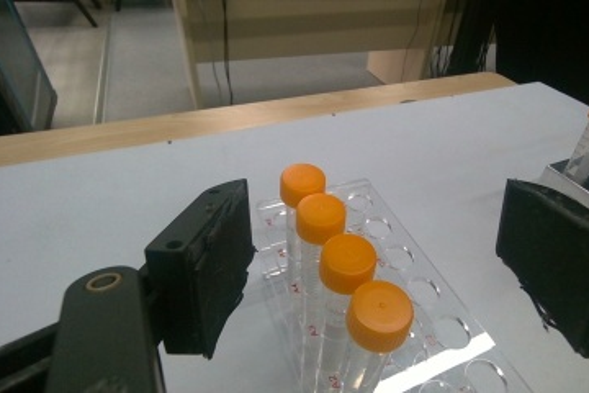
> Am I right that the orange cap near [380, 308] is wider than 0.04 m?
no
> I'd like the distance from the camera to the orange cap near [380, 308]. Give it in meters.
0.113
